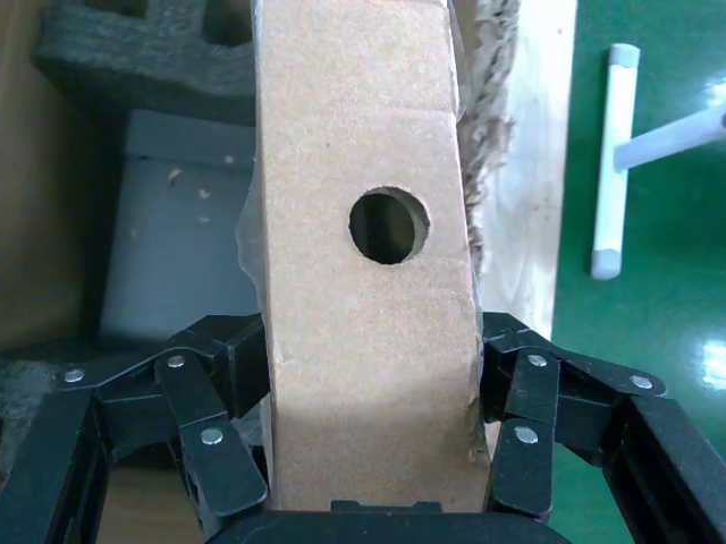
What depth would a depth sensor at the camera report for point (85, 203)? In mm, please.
approx. 438 mm
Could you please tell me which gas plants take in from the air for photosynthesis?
Plants take in carbon dioxide for photosynthesis.
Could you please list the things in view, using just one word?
Cardboard
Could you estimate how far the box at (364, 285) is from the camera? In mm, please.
approx. 118 mm
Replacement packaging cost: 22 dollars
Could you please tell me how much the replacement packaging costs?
The replacement packaging costs 22 dollars.
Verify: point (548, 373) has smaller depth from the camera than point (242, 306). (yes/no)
yes
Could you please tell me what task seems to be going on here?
The gripper seems to be picking up or moving a piece of cardboard packaging.
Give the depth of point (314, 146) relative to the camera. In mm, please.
approx. 119 mm
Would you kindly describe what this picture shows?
A black two-fingered gripper holds a long brown cardboard piece with a round hole in it, beside an open box with dark foam inside and above a green floor.
